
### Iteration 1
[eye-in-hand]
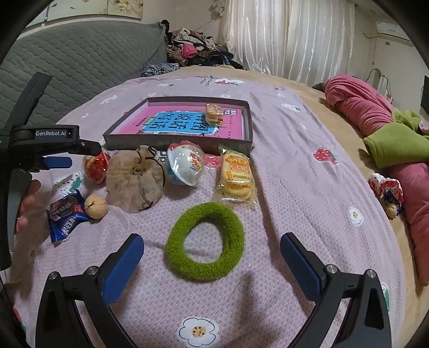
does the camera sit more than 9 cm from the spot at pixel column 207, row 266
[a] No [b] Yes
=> b
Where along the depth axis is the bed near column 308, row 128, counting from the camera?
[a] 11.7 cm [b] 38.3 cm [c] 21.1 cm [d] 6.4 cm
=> b
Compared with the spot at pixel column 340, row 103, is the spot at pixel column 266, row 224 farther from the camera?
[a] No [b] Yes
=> a

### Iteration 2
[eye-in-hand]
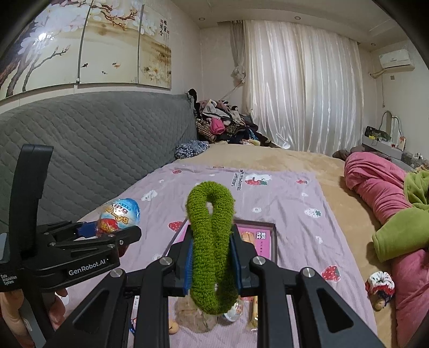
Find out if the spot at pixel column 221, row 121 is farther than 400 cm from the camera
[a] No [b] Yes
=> a
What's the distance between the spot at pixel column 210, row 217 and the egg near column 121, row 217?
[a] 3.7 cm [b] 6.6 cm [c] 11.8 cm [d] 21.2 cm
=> c
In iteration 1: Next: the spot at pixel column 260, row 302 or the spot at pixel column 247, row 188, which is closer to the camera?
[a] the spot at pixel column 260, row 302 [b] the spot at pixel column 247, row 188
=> a
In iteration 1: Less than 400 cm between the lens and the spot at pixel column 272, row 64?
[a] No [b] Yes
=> b
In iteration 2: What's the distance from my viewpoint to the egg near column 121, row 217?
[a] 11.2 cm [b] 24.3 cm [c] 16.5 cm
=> c
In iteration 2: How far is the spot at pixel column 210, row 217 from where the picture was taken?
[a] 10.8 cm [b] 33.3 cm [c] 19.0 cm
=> a
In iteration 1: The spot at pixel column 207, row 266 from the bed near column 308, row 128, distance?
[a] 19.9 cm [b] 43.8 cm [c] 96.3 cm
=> b
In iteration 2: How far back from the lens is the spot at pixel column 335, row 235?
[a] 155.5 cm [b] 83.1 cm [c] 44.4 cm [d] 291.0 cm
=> c
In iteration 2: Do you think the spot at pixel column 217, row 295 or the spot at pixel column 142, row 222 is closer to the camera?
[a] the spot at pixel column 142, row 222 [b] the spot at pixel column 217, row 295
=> b
